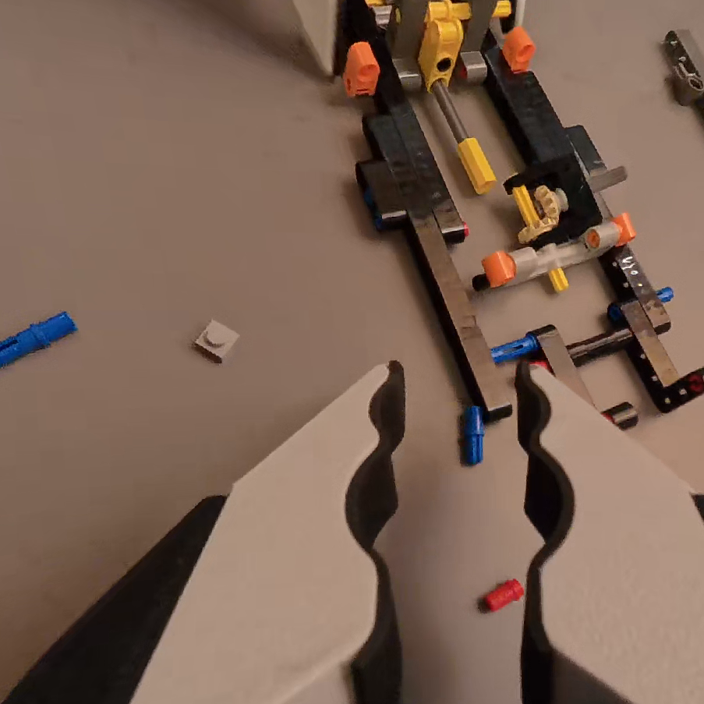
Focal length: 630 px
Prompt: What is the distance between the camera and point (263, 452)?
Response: 16.6 centimeters

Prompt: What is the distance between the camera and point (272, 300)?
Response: 18.4 centimeters

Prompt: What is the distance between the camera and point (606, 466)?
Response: 9.2 centimeters

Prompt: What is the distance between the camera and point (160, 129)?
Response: 20.3 centimeters

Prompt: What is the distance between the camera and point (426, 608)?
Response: 15.3 centimeters

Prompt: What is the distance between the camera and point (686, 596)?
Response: 6.8 centimeters

